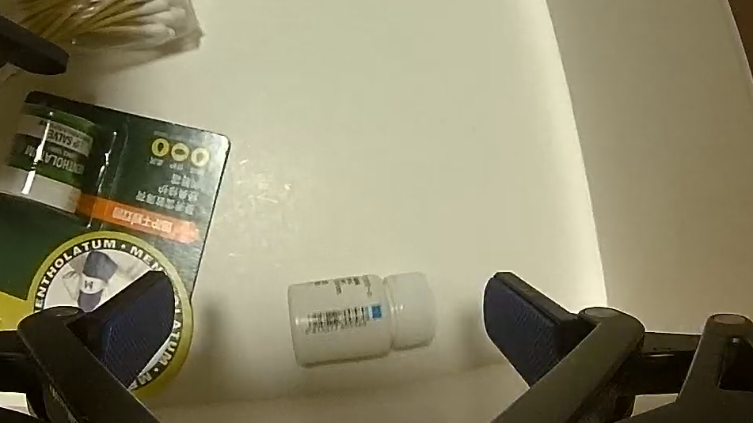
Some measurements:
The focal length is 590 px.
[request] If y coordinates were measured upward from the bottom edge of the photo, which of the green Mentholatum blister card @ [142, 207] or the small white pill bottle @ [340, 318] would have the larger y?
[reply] the green Mentholatum blister card
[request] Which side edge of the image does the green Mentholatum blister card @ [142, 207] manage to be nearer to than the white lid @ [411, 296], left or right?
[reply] left
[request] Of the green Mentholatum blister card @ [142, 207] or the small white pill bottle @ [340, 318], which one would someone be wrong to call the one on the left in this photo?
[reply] the small white pill bottle
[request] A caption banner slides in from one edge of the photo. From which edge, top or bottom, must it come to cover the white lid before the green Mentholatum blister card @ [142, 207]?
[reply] bottom
